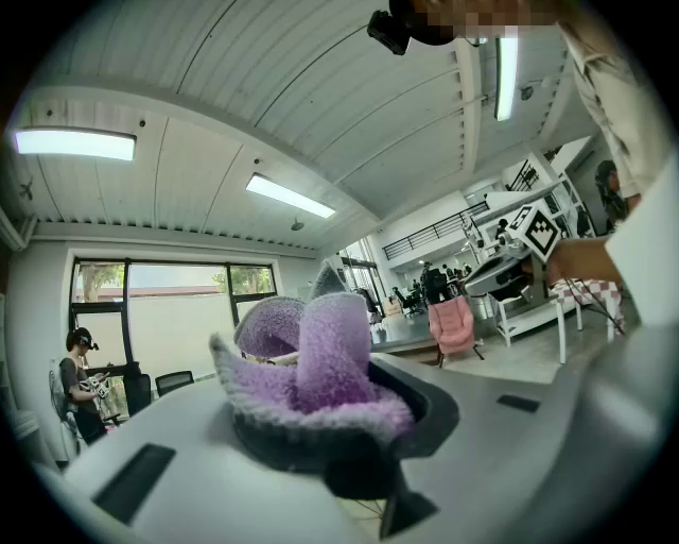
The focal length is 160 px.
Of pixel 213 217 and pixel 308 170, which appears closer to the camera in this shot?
pixel 308 170

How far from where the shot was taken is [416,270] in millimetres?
8053

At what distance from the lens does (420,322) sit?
4035 millimetres

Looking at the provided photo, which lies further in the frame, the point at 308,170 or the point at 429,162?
the point at 429,162

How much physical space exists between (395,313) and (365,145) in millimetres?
6268

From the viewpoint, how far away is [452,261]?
7.79m

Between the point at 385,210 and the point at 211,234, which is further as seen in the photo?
the point at 385,210

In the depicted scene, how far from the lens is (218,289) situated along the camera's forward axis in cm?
242.8

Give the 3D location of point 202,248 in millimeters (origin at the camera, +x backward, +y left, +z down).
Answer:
(-2109, 2280, -421)

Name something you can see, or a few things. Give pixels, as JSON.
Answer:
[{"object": "cloth", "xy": [319, 362]}]

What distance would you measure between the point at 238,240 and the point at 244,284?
0.85 metres

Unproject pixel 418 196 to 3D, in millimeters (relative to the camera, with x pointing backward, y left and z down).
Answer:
(-2798, -1506, -1533)

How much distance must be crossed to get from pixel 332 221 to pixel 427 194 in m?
1.94

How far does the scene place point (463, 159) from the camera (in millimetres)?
2020

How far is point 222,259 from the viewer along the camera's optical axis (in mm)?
2520

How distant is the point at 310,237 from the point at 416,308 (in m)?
4.49

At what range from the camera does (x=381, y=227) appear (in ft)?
11.23

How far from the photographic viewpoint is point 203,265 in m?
2.31
